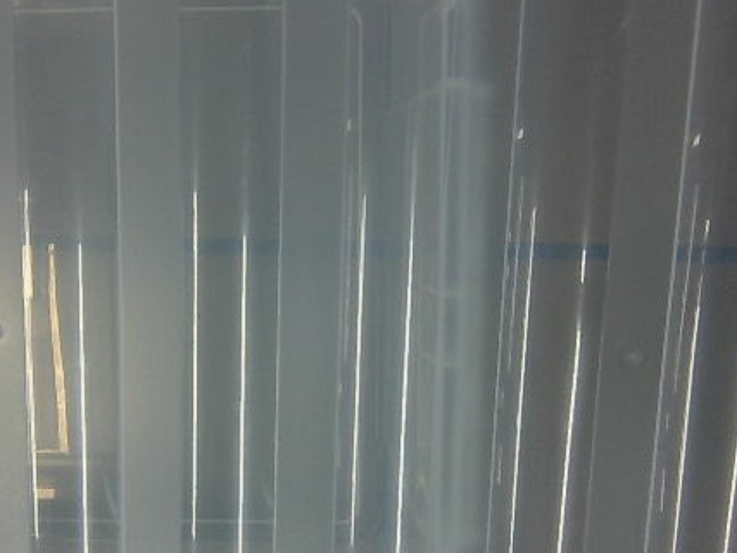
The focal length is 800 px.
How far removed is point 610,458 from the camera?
0.322m

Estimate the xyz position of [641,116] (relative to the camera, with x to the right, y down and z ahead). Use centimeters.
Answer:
(10.1, -5.9, 30.3)

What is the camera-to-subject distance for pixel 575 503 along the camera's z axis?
325 millimetres

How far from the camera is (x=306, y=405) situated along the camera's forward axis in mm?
318

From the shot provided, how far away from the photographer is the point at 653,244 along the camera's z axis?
0.309 metres

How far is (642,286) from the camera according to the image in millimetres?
311

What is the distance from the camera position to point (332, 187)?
30.5cm

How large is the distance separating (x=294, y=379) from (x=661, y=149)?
0.164m

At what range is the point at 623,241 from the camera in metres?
0.309

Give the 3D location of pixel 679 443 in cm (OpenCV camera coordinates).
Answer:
(12.5, 6.7, 32.4)

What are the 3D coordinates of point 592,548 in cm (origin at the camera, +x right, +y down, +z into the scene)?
(9.2, 11.2, 32.8)

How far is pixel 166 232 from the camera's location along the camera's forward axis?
0.303 m

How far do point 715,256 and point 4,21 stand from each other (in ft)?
0.917

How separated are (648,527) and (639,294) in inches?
3.84

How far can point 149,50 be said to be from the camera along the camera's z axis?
0.974ft
